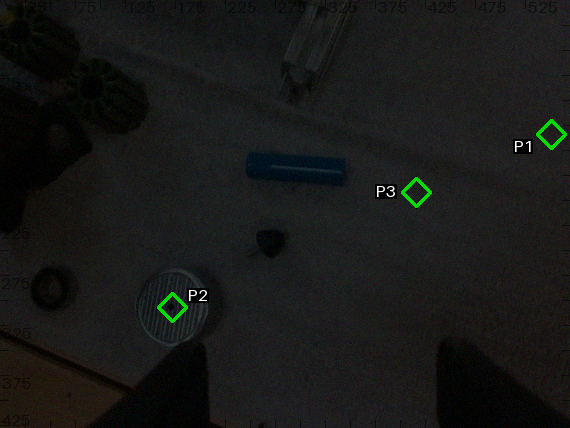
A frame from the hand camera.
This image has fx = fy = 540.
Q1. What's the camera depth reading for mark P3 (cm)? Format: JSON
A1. {"answer_cm": 34.9}

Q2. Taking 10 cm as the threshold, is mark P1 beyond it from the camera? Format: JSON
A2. {"answer": true}

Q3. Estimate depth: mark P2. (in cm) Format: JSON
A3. {"answer_cm": 34.4}

